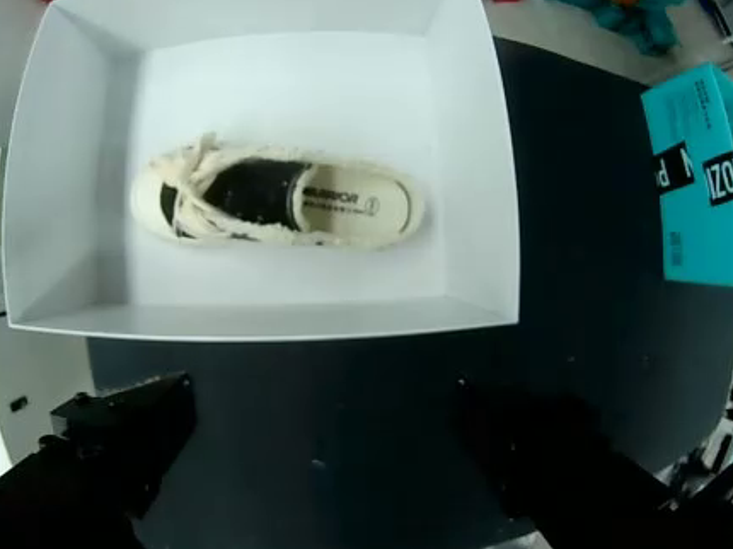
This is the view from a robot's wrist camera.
I'd like to know which is nearer the camera: the spot at 464,212 or the spot at 380,387.
=> The spot at 464,212.
I'm trying to figure out if the spot at 74,309 or the spot at 503,355 is closer to the camera. Which?
=> The spot at 74,309.
Which of the spot at 409,403 and the spot at 300,164 is the camera farther from?
=> The spot at 409,403.
Please tell me the depth of the spot at 99,224 as seen from the camera. (in inches) Roughly is fine.
=> About 12 inches.
